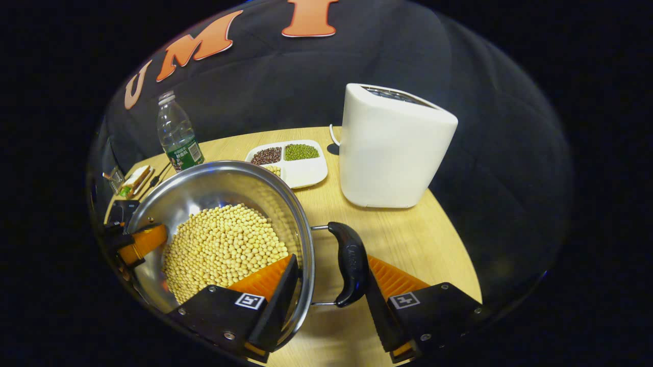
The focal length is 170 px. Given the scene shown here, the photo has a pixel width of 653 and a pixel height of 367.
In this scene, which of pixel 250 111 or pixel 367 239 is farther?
pixel 250 111

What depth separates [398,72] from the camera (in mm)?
398

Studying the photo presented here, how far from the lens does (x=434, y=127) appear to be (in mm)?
129

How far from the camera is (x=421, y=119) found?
0.12 metres

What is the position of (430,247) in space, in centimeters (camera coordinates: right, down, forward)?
(13.4, 8.9, 16.9)

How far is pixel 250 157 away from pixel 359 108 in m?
0.26

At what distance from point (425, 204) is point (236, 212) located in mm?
287

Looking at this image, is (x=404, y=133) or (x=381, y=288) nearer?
(x=381, y=288)

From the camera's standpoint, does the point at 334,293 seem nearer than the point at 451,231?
Yes

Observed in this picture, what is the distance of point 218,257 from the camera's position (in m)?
0.15

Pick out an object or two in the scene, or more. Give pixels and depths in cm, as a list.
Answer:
- toaster [395,148]: 15.2 cm

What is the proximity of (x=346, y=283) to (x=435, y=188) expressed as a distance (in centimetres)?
76.2

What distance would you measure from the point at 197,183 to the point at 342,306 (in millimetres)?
247

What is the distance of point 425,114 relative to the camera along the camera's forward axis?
0.405 feet

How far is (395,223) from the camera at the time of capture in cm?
20.4

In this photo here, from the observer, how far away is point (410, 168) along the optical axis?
167 millimetres

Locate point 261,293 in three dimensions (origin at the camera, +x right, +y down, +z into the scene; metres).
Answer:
(-0.040, 0.073, 0.073)

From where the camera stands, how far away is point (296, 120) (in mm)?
516
